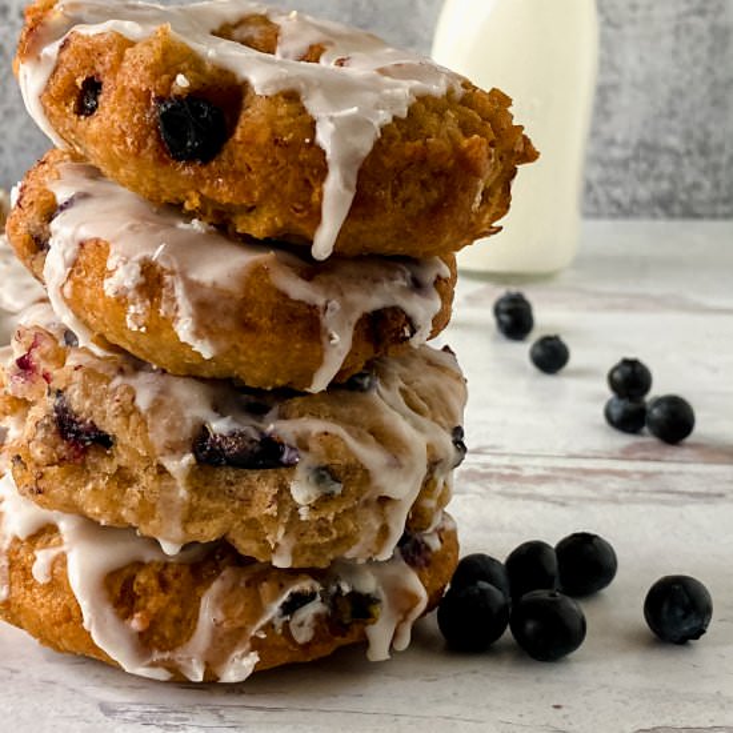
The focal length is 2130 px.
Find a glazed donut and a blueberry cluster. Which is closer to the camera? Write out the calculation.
Glazed donut: pixel (212, 287), depth ≈ 35.3 cm
Blueberry cluster: pixel (552, 599), depth ≈ 39.8 cm
Depths: 35.3 < 39.8
Answer: glazed donut
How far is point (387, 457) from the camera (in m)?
0.371
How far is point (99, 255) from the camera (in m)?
0.361
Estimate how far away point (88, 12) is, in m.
0.368
